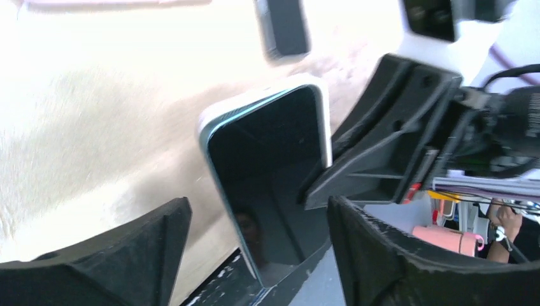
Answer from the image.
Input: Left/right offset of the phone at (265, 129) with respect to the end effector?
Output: Right by 0.003 m
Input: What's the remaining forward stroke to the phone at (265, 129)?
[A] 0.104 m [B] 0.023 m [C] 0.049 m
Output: [B] 0.023 m
